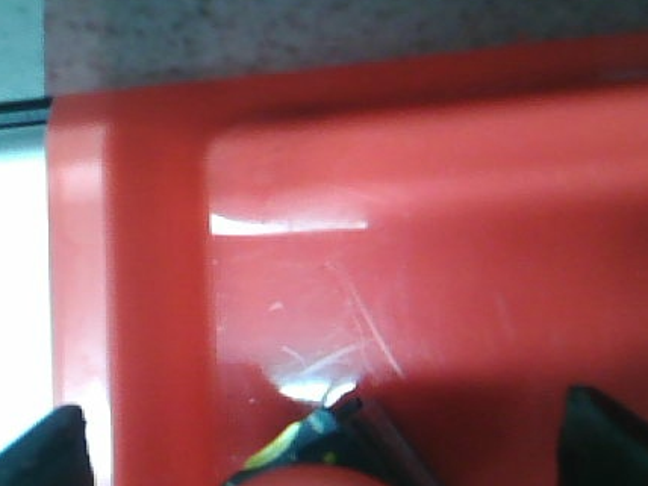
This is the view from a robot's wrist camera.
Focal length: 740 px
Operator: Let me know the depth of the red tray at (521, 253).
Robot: approximately 0.155 meters
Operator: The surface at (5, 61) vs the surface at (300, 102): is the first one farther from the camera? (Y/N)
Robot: N
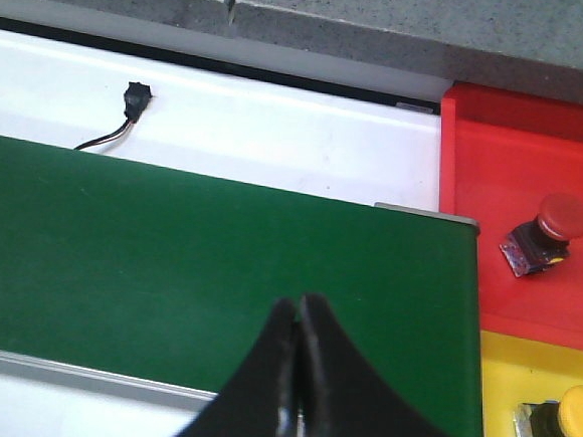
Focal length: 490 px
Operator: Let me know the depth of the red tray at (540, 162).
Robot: approximately 0.490 meters
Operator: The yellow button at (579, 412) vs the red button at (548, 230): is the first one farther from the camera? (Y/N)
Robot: N
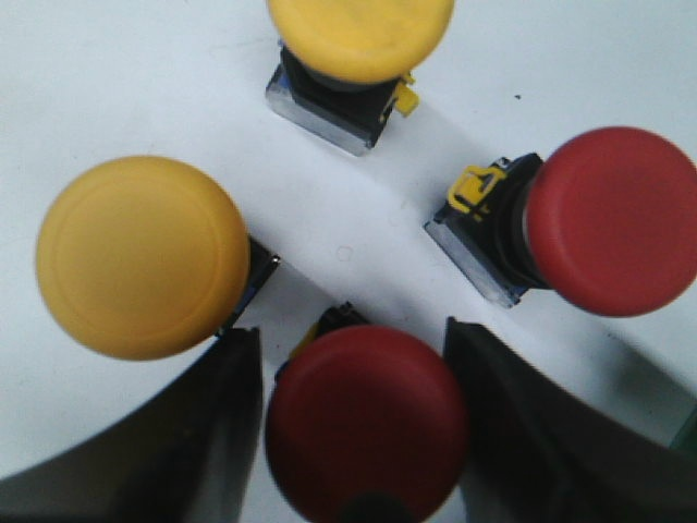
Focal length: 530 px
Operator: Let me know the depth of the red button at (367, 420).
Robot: approximately 0.098 meters
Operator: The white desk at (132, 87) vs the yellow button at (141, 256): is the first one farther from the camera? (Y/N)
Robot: Y
